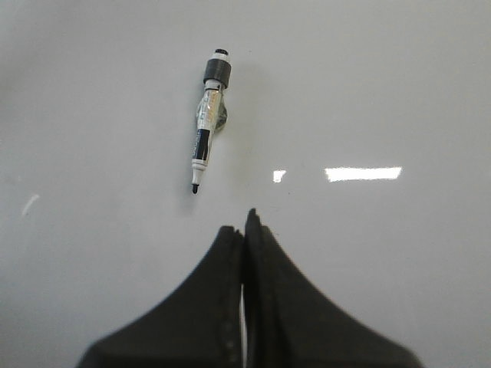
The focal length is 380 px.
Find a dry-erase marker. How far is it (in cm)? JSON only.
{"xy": [208, 123], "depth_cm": 34.5}
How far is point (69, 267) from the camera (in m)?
0.36
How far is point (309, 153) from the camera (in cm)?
36.7
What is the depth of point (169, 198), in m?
0.36
